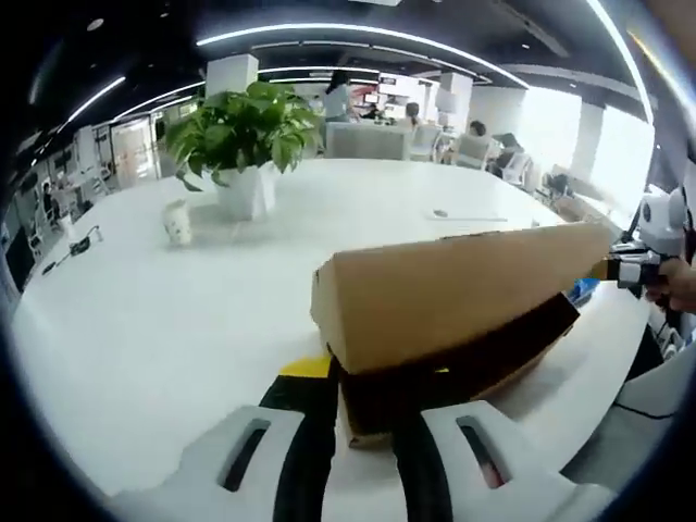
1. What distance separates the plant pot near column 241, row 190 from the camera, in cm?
43.9 cm
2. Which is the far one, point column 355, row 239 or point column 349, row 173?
Point column 349, row 173
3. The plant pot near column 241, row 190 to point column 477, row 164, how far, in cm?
286.6 cm
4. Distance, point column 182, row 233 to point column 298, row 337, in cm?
34.5 cm
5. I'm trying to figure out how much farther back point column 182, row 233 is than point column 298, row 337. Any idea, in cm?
11.6 cm
